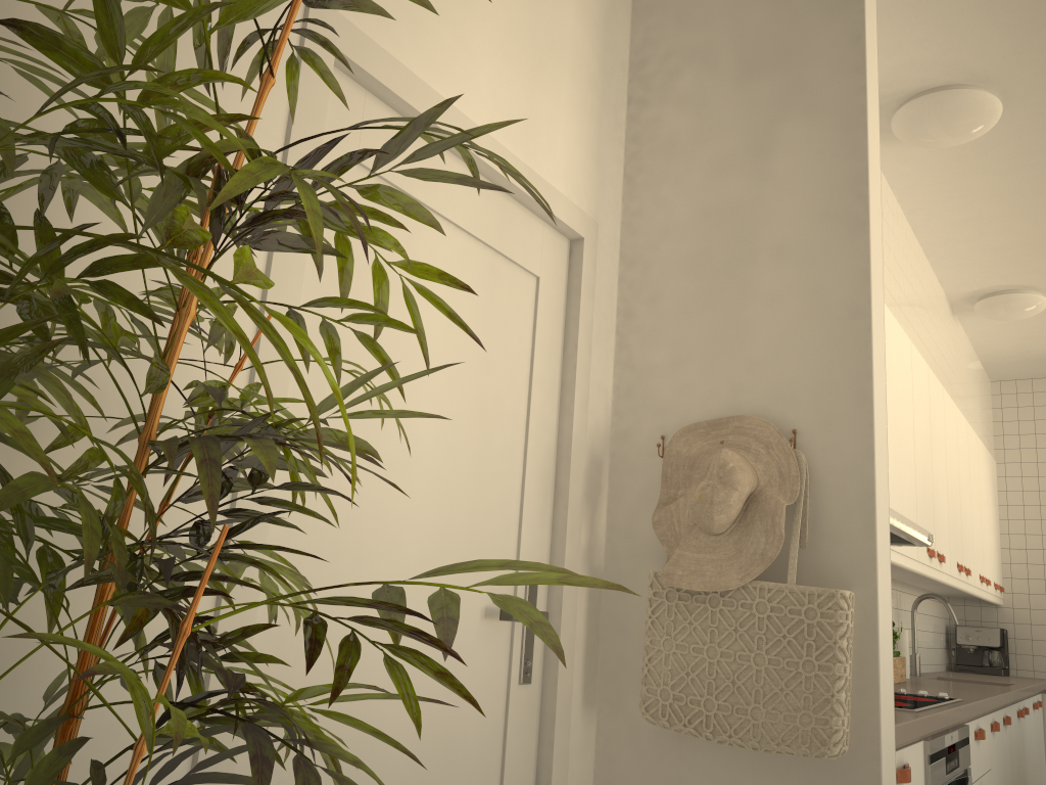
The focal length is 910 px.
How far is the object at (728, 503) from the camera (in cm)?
192.9
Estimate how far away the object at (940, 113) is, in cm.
313.5
